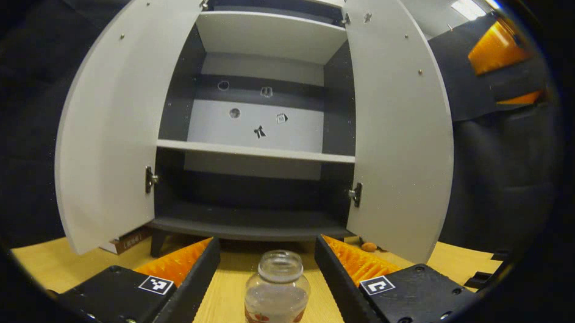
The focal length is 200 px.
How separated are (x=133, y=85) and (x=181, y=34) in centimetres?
23.7

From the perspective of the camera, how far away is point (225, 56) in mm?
614

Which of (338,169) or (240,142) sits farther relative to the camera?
(240,142)

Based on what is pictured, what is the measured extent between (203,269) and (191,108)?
0.632 m

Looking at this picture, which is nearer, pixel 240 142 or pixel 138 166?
pixel 138 166

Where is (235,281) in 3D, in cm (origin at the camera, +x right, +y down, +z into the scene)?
(-11.5, 33.1, 37.2)

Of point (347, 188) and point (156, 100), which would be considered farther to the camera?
point (347, 188)

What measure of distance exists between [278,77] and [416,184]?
0.612 metres

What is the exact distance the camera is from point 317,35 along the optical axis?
19.51 inches

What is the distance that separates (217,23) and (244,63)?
0.218 metres

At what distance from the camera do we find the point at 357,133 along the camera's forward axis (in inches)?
17.88

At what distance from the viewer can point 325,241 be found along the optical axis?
14.2 centimetres

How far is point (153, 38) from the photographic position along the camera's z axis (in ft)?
0.701

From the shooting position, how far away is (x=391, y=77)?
31.8 cm

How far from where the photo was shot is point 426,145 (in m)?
0.247

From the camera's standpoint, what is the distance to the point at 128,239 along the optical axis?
0.340m

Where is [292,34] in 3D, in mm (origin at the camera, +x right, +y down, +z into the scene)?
(27, -462, 503)
